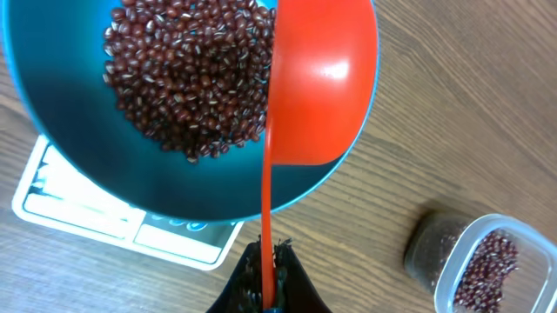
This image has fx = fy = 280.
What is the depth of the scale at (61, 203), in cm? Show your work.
Physical span ≈ 15.3 cm
Opposite edges: (23, 173), (222, 260)
Span in pixels = sqrt((222 - 23)^2 + (260 - 173)^2) = 217 px
Depth = focal length * physical span / span in pixels = 280 * 15.3 / 217 = 19.7 cm
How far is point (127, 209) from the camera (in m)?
0.21
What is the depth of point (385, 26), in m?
0.27
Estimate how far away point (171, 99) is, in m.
0.17
